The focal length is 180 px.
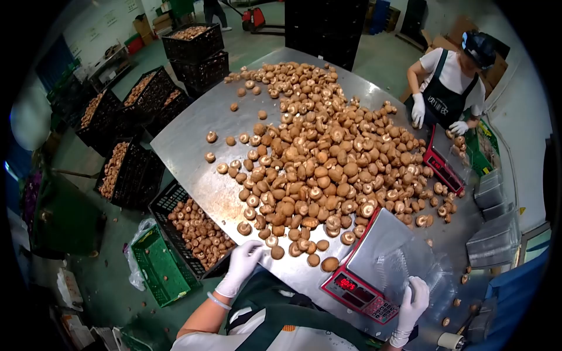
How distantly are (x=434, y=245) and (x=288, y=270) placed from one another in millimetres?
648

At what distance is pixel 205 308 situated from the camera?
1.047 feet

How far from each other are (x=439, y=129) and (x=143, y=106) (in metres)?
2.272

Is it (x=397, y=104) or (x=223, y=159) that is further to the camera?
(x=397, y=104)

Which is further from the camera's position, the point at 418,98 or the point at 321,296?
the point at 418,98

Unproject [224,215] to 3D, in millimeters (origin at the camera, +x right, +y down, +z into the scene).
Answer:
(-199, 126, 602)

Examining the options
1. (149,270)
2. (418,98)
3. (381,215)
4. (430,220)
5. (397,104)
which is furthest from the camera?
(149,270)

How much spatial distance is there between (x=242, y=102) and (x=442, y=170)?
3.493ft

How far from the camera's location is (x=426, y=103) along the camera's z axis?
2.376 ft

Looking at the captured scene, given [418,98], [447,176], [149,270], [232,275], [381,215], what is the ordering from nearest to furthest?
[232,275] < [381,215] < [447,176] < [418,98] < [149,270]

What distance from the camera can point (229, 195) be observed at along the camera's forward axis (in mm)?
630

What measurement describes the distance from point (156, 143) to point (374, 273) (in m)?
1.054

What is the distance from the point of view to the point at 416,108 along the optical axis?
72.3cm

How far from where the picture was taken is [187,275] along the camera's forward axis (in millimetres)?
1090

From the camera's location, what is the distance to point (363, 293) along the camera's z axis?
0.424 metres

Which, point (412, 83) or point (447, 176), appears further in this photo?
point (412, 83)

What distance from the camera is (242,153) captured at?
70.0 centimetres

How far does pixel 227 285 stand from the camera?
0.366 m

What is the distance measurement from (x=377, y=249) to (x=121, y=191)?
64.75 inches

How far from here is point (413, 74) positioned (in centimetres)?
73.0

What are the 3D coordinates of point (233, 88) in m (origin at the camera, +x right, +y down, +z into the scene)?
(-0.270, -0.507, 0.883)

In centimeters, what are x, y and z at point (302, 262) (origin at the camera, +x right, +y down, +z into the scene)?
(6.7, 26.9, 54.1)

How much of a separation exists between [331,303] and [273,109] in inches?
32.28
